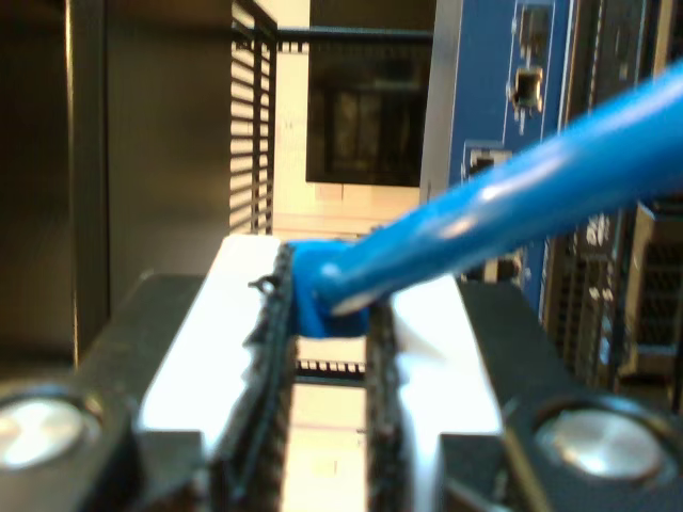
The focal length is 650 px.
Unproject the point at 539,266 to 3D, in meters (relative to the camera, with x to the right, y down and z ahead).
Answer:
(0.082, 0.005, 0.281)

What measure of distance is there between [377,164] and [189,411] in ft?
8.397

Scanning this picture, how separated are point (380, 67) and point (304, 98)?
0.321m

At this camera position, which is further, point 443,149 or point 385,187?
point 385,187

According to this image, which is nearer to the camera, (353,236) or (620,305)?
(620,305)

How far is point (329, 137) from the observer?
2569mm

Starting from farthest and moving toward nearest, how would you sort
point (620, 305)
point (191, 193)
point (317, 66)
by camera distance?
point (317, 66) > point (191, 193) > point (620, 305)

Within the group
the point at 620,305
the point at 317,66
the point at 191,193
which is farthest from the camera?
the point at 317,66

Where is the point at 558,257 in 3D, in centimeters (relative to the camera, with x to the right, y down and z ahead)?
(8.7, 0.2, 27.2)

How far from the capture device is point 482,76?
10.69 inches

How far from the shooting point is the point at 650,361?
0.268 meters

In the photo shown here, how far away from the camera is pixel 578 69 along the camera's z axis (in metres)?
0.262

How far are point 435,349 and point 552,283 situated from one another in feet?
0.683

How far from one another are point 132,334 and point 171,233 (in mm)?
303

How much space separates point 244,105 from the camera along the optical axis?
53.6 cm

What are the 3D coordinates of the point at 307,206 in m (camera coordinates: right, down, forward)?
(-0.171, -0.196, 2.685)

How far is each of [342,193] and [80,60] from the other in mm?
2398

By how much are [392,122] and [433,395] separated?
254.1cm

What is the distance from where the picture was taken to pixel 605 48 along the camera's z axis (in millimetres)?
259

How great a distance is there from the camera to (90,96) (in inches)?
11.00

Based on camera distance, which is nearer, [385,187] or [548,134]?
[548,134]

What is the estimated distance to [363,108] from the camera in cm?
254.0

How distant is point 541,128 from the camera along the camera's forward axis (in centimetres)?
27.4
